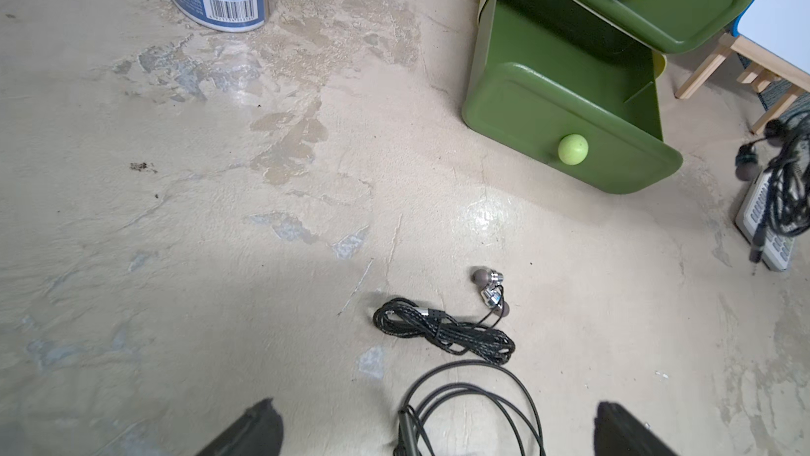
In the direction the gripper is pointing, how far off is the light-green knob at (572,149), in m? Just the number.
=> 0.208
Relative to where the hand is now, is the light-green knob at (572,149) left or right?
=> right
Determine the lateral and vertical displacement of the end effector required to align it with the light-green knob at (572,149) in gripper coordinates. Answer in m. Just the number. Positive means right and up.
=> (0.107, 0.023)
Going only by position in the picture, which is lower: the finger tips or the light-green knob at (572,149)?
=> the finger tips
